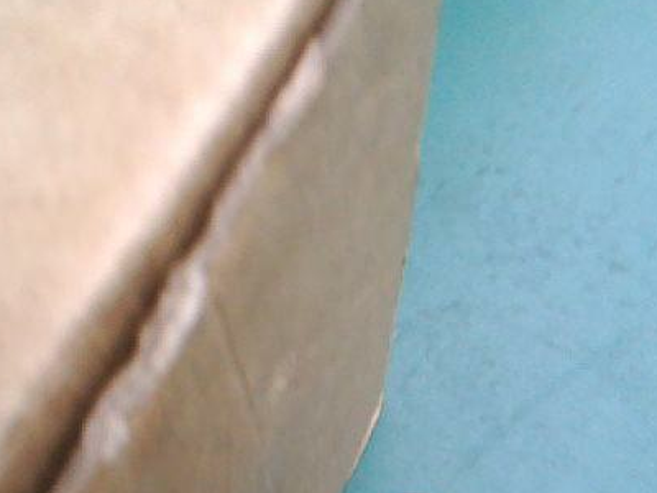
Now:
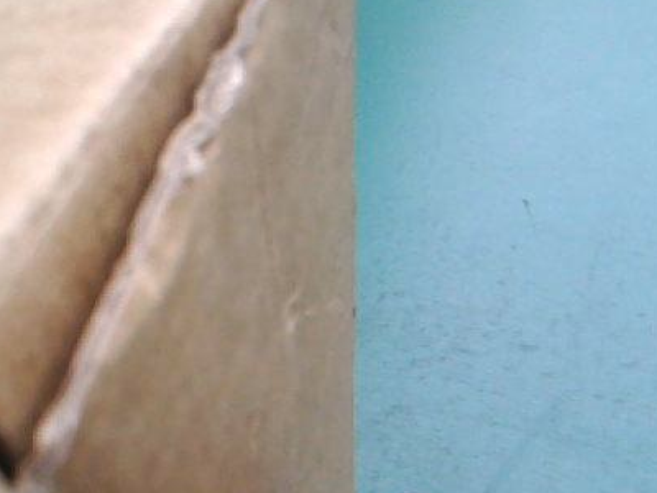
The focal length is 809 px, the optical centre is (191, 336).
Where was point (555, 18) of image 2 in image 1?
out of view
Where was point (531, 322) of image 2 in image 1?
[633, 237]
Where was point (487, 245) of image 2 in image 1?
[620, 129]
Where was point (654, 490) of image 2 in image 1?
out of view
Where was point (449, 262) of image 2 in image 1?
[569, 141]
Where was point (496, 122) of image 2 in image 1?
out of view
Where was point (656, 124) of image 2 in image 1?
out of view
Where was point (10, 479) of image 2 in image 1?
moved
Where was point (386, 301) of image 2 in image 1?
[483, 177]
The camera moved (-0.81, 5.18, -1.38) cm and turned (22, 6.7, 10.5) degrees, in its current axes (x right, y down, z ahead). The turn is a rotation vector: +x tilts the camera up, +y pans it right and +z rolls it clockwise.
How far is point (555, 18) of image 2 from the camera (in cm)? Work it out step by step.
Match in image 1: out of view, so can't triangulate
Estimated depth ≈ 37.9 cm
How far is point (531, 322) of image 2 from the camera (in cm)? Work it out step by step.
Match in image 1: (633, 237)
Lens distortion: small
Without the rotation = (633, 237) rotated by (-22, -6.7, -10.5) degrees = (524, 480)
Shift in y = 480 - 322 = 158 px
Pixels from centre = 480 - 336 = 144 px
Depth = (focal length × move down - pixels from centre × move ahead) / shift = (809 × 5.18 - 144 × (-1.38)) / 158 = (4190.62 - (-198.72)) / 158 = 4389.34 / 158 = 27.8 cm
